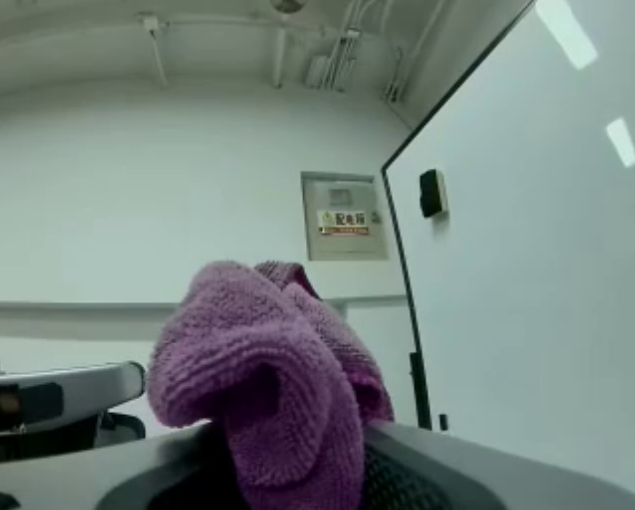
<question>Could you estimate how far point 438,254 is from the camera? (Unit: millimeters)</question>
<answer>693 millimeters</answer>
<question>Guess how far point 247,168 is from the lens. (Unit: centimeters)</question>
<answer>165.4 centimeters</answer>
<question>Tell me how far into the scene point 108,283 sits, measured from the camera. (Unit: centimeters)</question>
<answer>126.0 centimeters</answer>
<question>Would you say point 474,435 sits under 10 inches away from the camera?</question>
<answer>no</answer>
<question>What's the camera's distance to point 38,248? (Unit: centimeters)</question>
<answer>123.2 centimeters</answer>
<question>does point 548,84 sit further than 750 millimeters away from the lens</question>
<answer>no</answer>
